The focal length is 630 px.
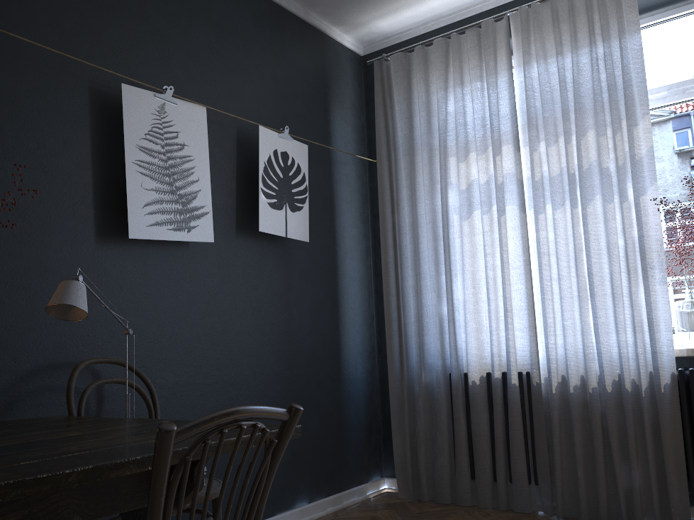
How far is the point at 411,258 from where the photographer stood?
151 inches

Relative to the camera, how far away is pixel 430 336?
3.76 meters

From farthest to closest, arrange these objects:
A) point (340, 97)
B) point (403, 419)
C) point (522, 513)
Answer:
point (340, 97)
point (403, 419)
point (522, 513)

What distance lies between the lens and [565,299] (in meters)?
3.25

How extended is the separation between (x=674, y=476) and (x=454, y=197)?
1850mm

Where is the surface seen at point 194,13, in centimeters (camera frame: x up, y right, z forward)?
(124, -76, 317)

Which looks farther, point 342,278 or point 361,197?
point 361,197

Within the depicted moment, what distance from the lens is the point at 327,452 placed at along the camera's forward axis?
11.8 ft

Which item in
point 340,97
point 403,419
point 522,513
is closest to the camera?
point 522,513

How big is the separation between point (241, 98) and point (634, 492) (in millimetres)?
2796

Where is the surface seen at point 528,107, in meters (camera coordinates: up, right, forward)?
(0.84, 0.99, 3.45)

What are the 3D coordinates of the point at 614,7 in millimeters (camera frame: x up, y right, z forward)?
(1317, 1394, 3293)

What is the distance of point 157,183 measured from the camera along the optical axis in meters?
2.73

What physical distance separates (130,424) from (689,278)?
107 inches

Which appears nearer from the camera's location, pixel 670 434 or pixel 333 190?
pixel 670 434

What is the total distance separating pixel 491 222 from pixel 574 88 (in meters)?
0.83

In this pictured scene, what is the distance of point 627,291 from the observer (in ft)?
10.2

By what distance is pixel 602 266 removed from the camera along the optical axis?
126 inches

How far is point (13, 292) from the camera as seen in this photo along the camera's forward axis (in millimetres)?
2270

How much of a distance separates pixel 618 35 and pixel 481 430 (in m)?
2.21

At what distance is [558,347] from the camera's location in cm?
329

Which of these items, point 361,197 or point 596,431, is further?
point 361,197

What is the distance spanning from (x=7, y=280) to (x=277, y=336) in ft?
4.74
